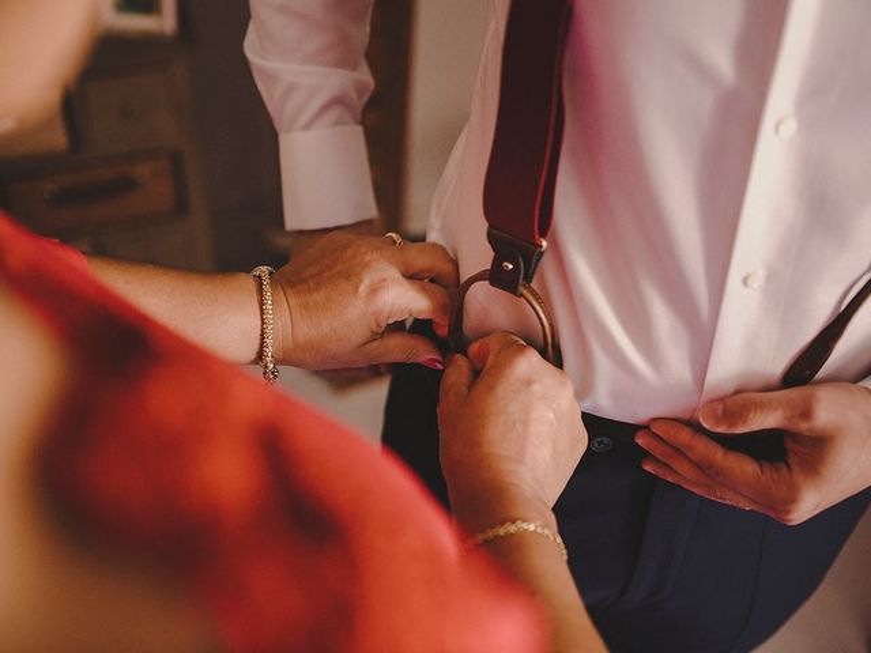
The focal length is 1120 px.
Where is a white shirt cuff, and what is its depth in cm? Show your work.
Location: (325, 178)
Edges: (321, 129), (330, 226)
Size in the image = sqrt((330 - 321)**2 + (226 - 129)**2) = 97 px
Actual size ~ 6.5 cm
Depth = focal length * actual size / size in the image = 1120 * 6.5 / 97 = 75.1 cm
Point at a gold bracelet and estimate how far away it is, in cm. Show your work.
Location: (266, 323)
Edges: (263, 265), (270, 384)
Size in the image = sqrt((270 - 263)**2 + (384 - 265)**2) = 119 px
Actual size ~ 6.8 cm
Depth = focal length * actual size / size in the image = 1120 * 6.8 / 119 = 64.0 cm
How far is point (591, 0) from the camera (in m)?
0.522
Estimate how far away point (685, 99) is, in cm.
52.7
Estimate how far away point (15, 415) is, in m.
0.329
